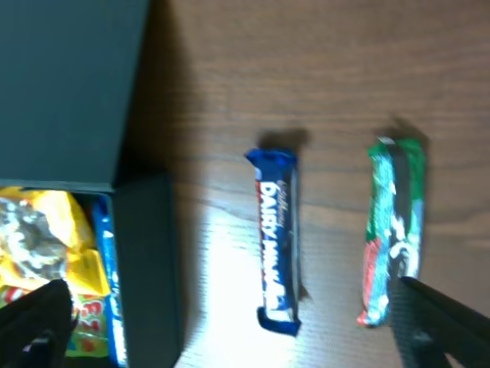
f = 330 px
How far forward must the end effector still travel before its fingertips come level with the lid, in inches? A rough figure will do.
about 6 in
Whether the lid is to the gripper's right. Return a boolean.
false
